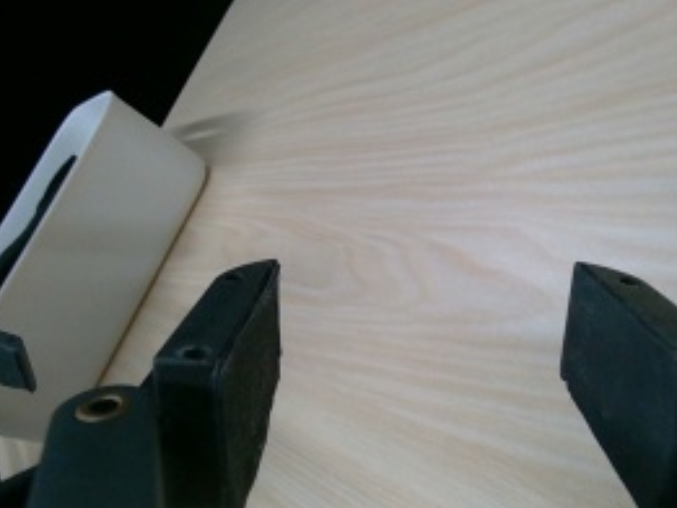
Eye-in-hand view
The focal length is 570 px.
(1) What's the 3D distance the point at (333,45) to the point at (312,312)? A rough figure will do.
Solution: The distance is about 23 cm.
(2) In terms of depth, which comes first from the camera: the point at (564,421) or the point at (610,428)?
Solution: The point at (610,428) is the nearer one.
(3) Range to the point at (333,45)? A rough figure will do.
Solution: The depth is 42 cm.
(4) need distance the point at (564,421) to the point at (442,473)
A rough figure will do.
Solution: Around 5 cm, point to point.
(5) Need the farther of the point at (312,312) and the point at (543,353) from the camera.
Solution: The point at (312,312).
